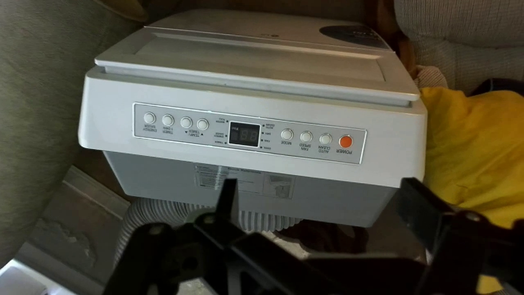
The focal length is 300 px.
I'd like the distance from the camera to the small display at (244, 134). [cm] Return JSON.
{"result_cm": 40.4}
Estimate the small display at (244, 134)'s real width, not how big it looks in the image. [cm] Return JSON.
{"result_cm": 4.0}
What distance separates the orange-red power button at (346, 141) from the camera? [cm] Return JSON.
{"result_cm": 39.3}
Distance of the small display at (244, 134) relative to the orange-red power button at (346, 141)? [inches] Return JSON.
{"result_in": 5.3}
